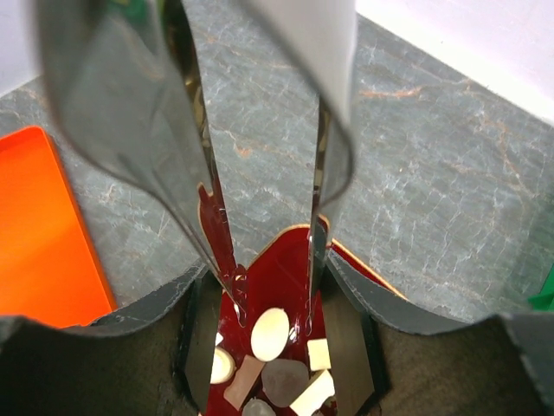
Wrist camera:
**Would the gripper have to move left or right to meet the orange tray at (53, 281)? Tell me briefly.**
Easy: left.

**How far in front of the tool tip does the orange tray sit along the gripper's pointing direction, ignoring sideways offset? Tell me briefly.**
0.063 m from the fingertips.

